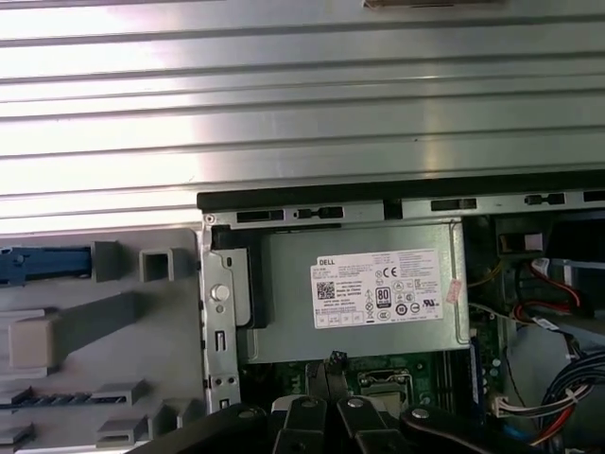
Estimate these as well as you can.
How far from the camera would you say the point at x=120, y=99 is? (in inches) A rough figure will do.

15 in

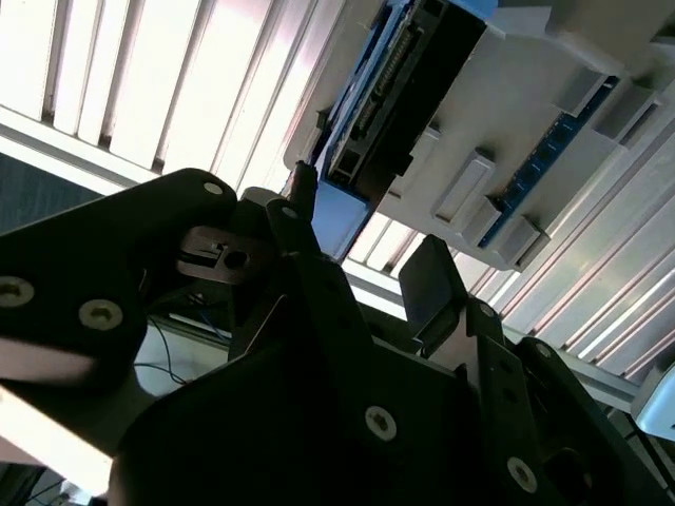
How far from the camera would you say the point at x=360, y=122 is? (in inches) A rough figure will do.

6 in

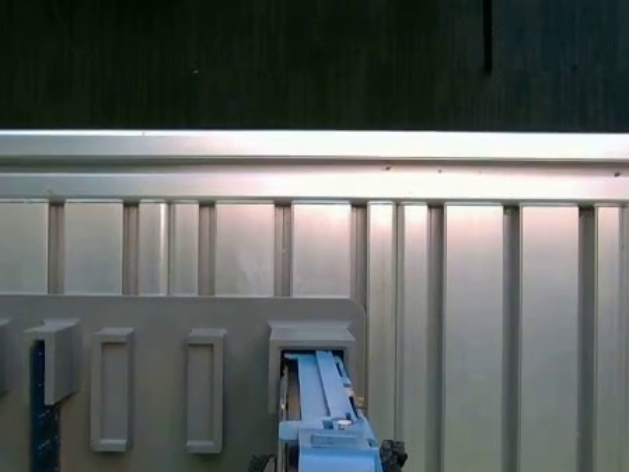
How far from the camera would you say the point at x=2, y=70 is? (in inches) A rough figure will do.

43 in

